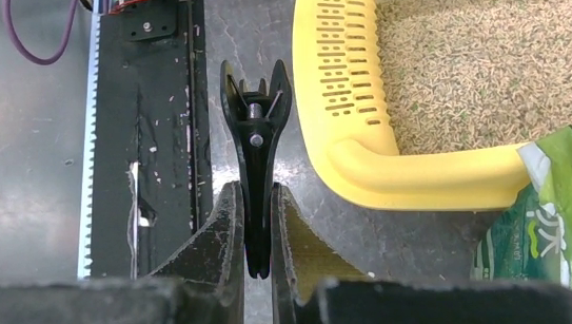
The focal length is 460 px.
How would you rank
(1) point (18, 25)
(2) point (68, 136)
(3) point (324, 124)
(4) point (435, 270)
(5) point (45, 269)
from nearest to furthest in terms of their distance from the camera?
(3) point (324, 124)
(4) point (435, 270)
(5) point (45, 269)
(2) point (68, 136)
(1) point (18, 25)

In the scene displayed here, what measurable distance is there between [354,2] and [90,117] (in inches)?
12.97

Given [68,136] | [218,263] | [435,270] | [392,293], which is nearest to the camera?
[392,293]

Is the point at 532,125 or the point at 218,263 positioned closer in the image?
the point at 218,263

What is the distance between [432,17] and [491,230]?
0.839 ft

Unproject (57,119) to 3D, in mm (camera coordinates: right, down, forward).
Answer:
(-277, -51, 534)

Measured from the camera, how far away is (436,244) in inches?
17.25

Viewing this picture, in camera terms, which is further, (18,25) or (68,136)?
(18,25)

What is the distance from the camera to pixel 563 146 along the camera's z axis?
27.2 centimetres

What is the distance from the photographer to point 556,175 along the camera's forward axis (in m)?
0.270

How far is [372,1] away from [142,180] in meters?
0.304

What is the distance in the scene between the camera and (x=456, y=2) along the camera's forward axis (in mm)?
495

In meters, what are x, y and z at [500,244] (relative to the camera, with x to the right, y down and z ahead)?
(0.155, 0.059, 0.338)

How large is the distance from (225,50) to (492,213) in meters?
0.334

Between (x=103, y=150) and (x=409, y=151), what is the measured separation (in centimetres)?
33.5

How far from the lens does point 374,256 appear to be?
0.442m

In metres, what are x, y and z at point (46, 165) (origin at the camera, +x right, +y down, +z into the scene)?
(-0.281, 0.004, 0.519)

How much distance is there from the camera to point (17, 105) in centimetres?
54.9

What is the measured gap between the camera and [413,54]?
0.477 m

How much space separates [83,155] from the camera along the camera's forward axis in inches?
20.30

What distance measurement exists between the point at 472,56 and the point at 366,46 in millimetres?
117

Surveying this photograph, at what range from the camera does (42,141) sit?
52.8 cm

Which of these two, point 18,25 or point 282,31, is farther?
point 18,25
